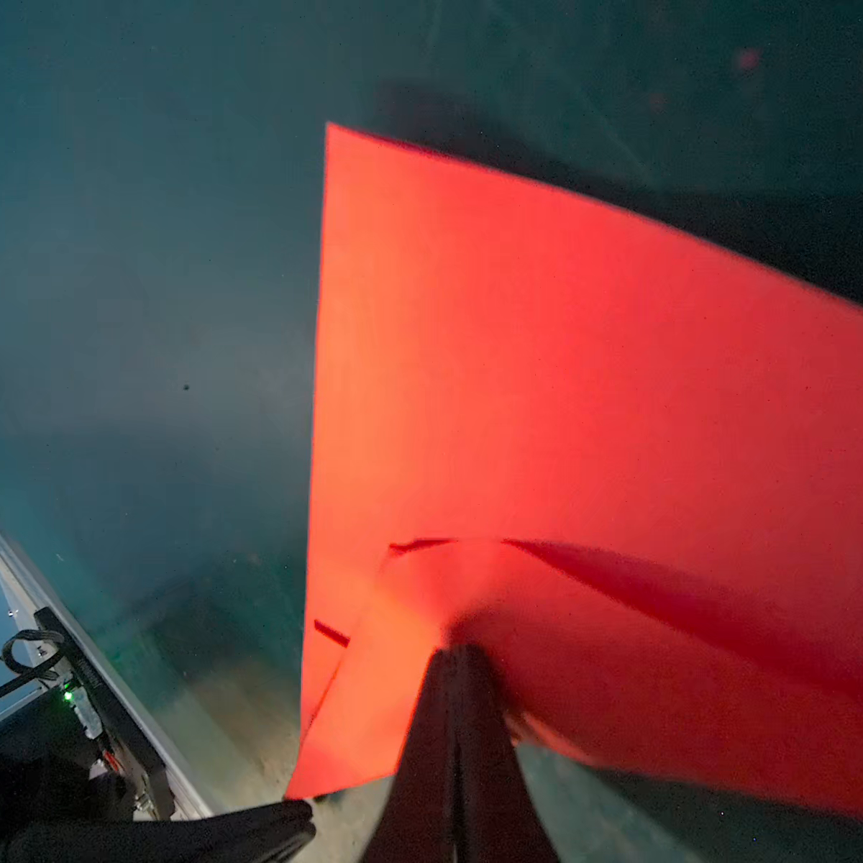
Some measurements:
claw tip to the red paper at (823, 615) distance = 0.066 meters
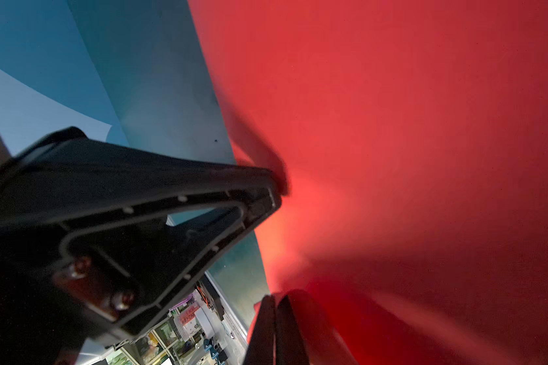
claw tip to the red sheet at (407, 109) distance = 0.087 meters
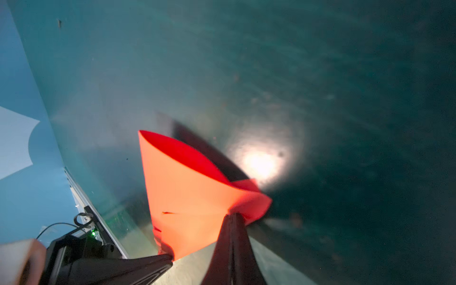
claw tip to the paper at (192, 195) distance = 0.026 meters
